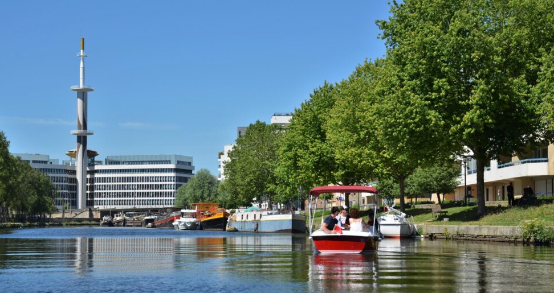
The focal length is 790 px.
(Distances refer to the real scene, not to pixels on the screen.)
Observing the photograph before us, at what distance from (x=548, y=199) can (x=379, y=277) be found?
135 ft

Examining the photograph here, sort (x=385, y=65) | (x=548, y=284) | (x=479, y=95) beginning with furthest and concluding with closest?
(x=385, y=65)
(x=479, y=95)
(x=548, y=284)

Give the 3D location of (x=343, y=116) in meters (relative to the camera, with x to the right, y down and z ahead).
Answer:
(5.76, -2.55, 67.70)

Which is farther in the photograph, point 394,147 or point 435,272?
point 394,147

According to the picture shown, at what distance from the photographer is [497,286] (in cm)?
1777

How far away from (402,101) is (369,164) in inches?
611

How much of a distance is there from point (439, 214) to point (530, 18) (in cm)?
1751

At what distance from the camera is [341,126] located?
7014cm

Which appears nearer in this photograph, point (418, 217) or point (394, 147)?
point (394, 147)

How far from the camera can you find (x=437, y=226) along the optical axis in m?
48.9

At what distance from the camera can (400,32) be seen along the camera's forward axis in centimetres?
5354

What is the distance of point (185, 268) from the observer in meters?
24.1

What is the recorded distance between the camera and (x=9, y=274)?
22.1 meters

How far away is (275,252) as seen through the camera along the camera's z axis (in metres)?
33.6

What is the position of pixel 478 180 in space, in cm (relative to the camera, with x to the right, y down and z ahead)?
(1314, 219, 5134)

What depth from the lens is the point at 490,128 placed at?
50.3 m

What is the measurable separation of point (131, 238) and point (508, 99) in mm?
34739

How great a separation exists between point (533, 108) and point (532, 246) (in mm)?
13626

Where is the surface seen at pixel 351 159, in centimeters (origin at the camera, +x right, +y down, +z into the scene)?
(637, 107, 6695)

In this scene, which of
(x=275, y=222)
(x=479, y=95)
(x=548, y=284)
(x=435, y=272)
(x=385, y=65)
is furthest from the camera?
(x=275, y=222)

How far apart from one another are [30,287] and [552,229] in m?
26.4

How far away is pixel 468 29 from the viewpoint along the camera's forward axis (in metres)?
48.8
